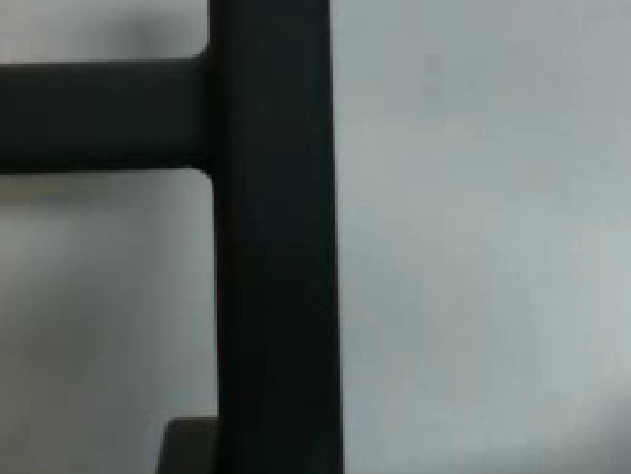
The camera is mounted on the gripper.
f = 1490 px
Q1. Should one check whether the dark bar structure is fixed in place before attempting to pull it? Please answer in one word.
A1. Yes

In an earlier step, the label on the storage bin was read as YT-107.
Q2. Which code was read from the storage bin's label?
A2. YT-107

Q3. How long would a straight line from pixel (531, 43) to the black T-shaped bar handle near (269, 248) be? (Unit: mm) Just the number.
A3. 95

Q4. Let me know the depth of pixel (129, 262). (Unit: mm) Just the number.
A4. 237

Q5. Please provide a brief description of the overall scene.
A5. A dark, thick bar runs from the top to the bottom of the view, with a second bar branching off to the left and a small dark piece at the lower left of the upright. The background is pale grey and blurred, with no other clearly identifiable objects.

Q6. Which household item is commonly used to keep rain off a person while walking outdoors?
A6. An umbrella

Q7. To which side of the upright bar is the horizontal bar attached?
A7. The left side

